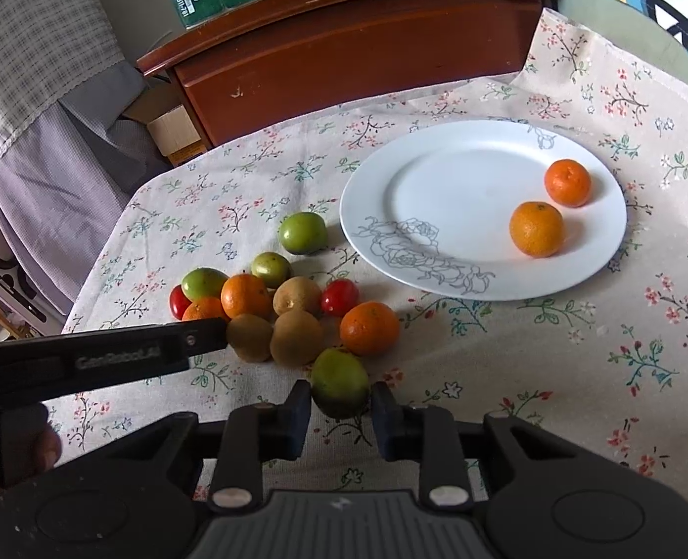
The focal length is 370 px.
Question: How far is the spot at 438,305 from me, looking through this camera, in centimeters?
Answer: 19.9 cm.

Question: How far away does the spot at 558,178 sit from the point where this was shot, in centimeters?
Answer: It's about 20.6 cm away.

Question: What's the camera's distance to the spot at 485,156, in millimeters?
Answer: Maybe 278 mm.

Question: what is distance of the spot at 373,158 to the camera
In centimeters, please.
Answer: I'd estimate 30.0 cm.

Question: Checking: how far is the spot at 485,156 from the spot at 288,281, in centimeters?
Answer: Looks like 19.2 cm.

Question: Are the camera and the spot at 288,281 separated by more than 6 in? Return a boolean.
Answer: true

